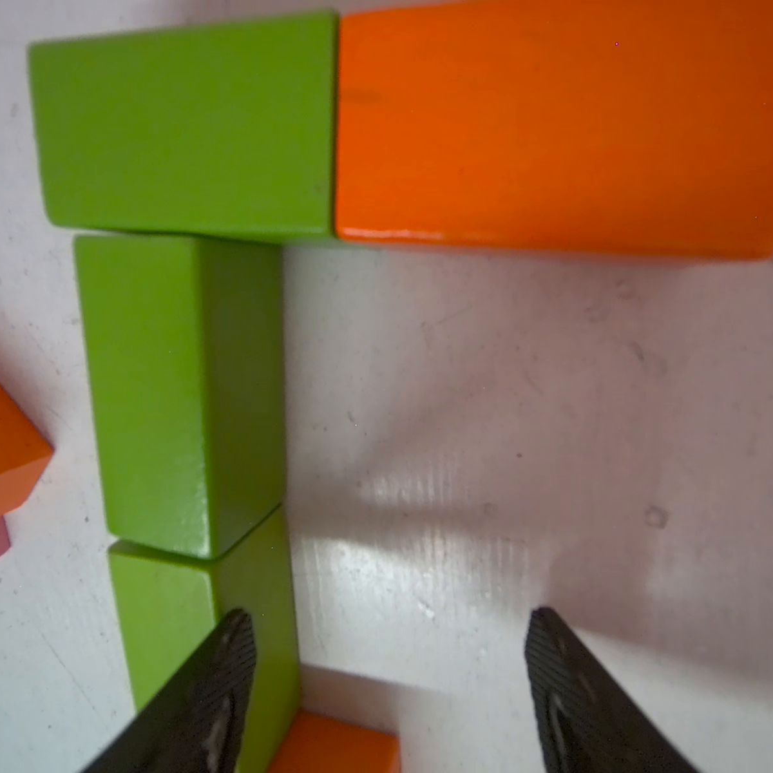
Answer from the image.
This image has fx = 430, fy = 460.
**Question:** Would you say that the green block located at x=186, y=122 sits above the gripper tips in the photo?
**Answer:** yes

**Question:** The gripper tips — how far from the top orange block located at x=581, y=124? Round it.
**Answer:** about 9 cm

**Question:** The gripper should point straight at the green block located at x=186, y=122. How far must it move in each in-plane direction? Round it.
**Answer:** left by 4 cm / up by 9 cm

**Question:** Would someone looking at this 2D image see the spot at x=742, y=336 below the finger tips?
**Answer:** no

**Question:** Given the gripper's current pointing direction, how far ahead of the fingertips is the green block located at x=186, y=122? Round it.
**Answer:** about 2 cm

